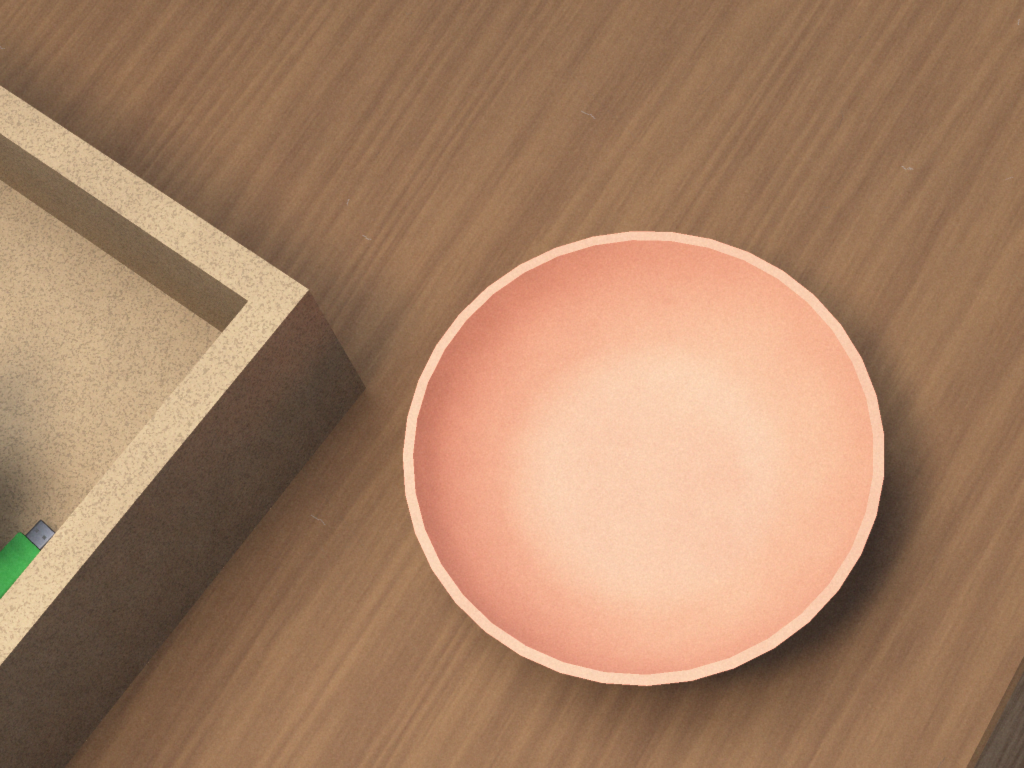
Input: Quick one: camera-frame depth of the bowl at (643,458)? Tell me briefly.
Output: About 47.6 centimeters.
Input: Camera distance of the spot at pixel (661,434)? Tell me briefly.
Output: 47.8 centimeters.
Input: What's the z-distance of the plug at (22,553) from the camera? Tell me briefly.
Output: Maybe 48.6 centimeters.
